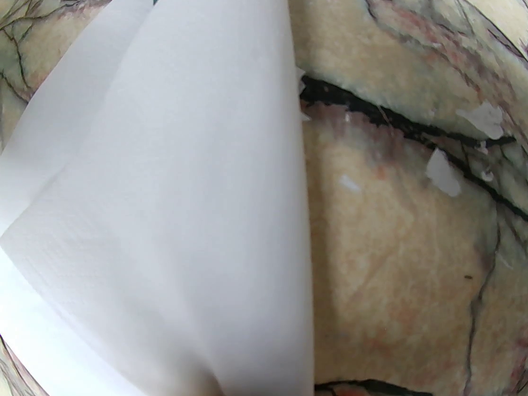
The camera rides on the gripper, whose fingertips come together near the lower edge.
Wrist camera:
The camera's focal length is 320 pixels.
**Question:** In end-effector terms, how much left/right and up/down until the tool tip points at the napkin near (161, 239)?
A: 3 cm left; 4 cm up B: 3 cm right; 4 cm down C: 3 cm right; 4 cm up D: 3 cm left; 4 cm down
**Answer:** A

